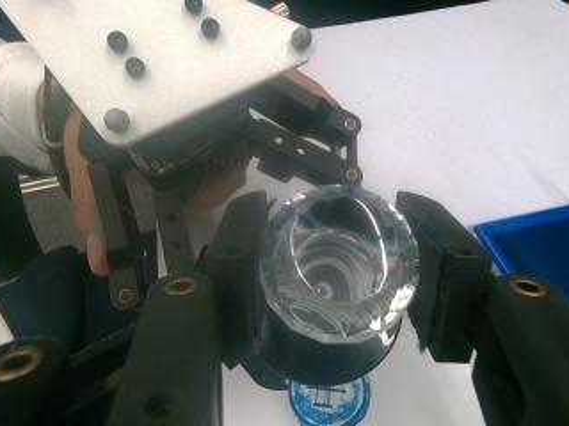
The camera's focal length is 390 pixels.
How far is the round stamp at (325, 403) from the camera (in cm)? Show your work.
True size ≈ 4.0 cm
Edge pixels: (291, 407), (369, 400)
Apparent size = √((369 − 291)² + (407 − 400)²) = 78 px
Distance = focal length × true size ÷ apparent size = 390 × 4.0 ÷ 78 = 20.0 cm
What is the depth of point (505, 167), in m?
0.30
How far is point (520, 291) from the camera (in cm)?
7.0
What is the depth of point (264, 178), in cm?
29.8
